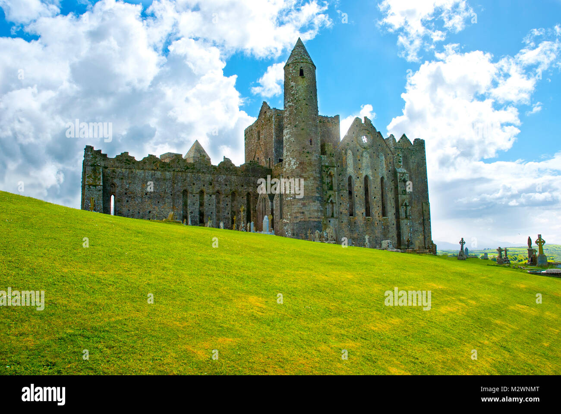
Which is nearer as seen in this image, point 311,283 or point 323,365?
point 323,365

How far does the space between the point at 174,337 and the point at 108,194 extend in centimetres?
3202

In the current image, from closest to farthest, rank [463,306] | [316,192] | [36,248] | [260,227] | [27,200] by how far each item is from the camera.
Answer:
1. [36,248]
2. [463,306]
3. [27,200]
4. [316,192]
5. [260,227]

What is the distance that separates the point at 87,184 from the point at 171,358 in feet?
105

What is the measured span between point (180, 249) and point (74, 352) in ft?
25.8

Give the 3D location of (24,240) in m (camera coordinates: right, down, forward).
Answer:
(-7.50, 0.98, 11.05)

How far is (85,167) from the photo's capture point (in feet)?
115

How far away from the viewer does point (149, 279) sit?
33.0 feet

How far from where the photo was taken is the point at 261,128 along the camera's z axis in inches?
1984

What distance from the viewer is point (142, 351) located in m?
6.59

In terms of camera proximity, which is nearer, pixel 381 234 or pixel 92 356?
pixel 92 356

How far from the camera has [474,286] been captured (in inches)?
674

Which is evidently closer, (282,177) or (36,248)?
(36,248)

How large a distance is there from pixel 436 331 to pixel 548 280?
17.3 metres

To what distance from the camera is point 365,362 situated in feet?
25.1

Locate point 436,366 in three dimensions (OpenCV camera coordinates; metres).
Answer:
(3.39, 3.47, 8.19)

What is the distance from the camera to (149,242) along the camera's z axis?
46.3 ft

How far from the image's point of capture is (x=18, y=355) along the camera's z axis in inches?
233

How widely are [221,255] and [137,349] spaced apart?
7.58 meters

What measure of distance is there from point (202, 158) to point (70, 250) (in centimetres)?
3165

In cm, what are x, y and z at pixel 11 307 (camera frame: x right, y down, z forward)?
(-527, 196, 737)

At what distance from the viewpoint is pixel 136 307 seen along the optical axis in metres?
8.19
